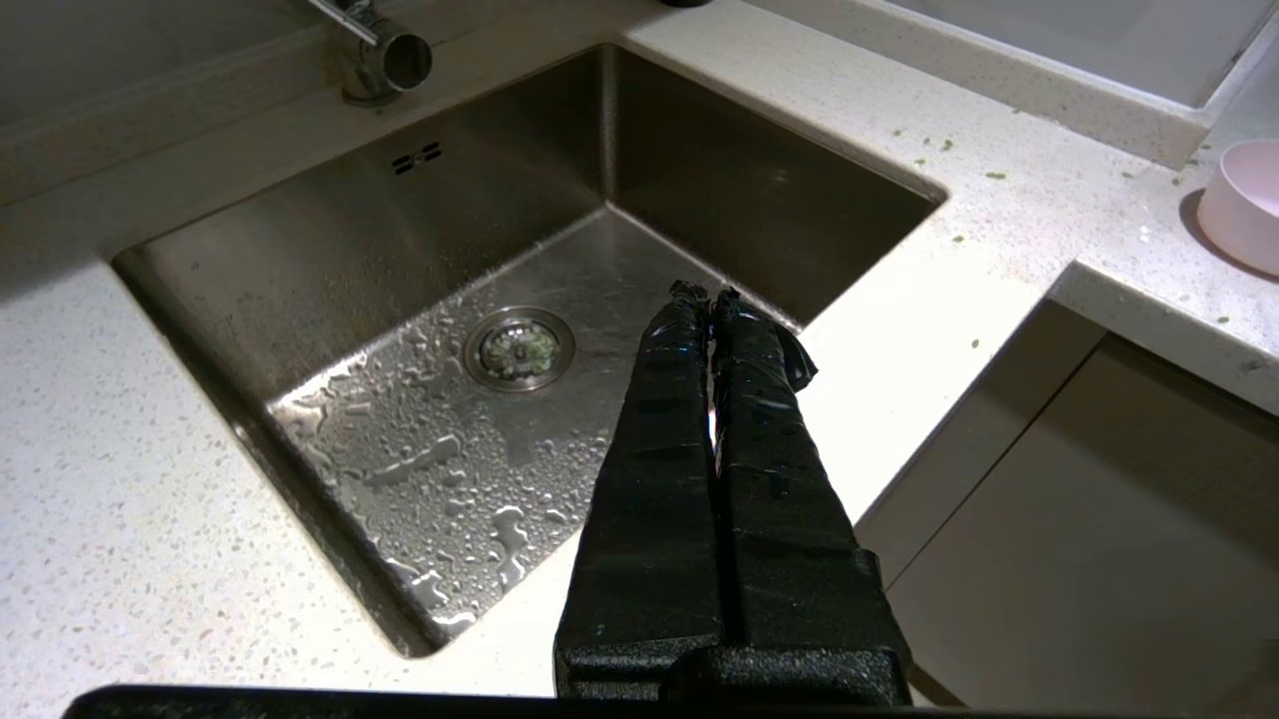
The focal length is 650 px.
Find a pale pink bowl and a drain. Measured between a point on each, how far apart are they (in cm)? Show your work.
Pale pink bowl: at (1241, 196), depth ≈ 44.6 cm
Drain: at (522, 346), depth ≈ 68.0 cm
Offset in the image plane ≈ 54.6 cm
Depth offset = 68.0 − 44.6 = 23.4 cm
Total distance = √(offset in the image plane² + depth offset²) = √(54.6² + 23.4²) = 59.4 cm
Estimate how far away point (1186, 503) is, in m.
0.529
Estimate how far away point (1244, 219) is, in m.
0.448
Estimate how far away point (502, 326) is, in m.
0.694
